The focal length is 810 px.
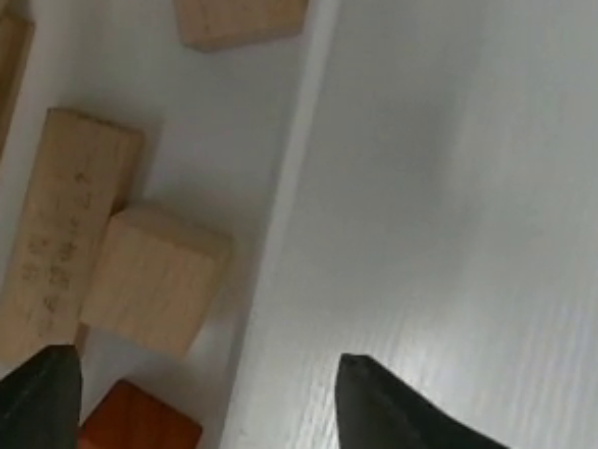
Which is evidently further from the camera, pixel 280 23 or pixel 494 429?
pixel 494 429

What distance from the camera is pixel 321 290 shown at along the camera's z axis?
225 millimetres

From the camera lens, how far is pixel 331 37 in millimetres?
214

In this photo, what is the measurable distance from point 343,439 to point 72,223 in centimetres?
10.8

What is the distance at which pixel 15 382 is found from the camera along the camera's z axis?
0.403 feet

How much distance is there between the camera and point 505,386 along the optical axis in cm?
22.6

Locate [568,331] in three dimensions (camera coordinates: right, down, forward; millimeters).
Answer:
(72, 29, 223)

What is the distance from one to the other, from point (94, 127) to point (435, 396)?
0.119 m

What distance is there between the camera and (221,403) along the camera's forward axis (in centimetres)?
22.9

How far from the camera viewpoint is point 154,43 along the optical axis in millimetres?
216

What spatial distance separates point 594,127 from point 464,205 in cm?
3.7

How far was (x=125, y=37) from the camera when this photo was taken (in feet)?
0.710

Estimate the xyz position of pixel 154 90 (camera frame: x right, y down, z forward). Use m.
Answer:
(-0.040, -0.036, 0.218)

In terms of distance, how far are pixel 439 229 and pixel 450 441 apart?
0.404 ft

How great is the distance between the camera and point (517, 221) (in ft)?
0.719

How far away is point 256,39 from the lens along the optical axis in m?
0.203

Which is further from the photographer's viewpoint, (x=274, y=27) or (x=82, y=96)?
(x=82, y=96)

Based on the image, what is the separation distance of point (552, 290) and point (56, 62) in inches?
5.83

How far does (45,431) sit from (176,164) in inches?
4.52

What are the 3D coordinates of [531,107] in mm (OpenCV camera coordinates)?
(59, -30, 215)

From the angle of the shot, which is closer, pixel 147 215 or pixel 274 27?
pixel 274 27
